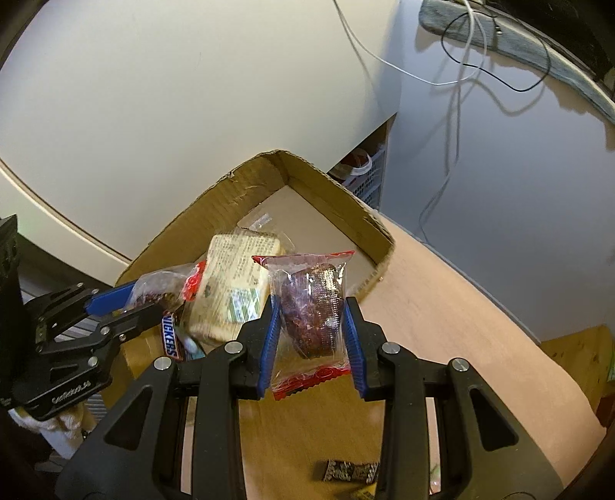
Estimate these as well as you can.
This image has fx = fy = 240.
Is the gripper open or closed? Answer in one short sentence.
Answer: The gripper is closed around a packet.
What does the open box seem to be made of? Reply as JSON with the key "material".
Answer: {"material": "cardboard"}
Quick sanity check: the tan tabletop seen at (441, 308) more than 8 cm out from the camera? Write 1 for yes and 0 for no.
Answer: 1
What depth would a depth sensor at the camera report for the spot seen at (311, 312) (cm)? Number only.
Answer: 10.6
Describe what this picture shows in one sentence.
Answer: A black robot gripper holds a clear packet with red ends over a tan table, in front of an open box with other packaged items in it, while part of another robot arm shows at the left.
